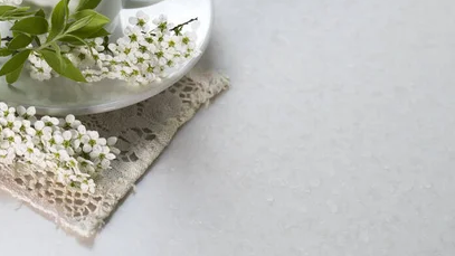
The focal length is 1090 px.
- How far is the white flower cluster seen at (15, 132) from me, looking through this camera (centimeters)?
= 55.5
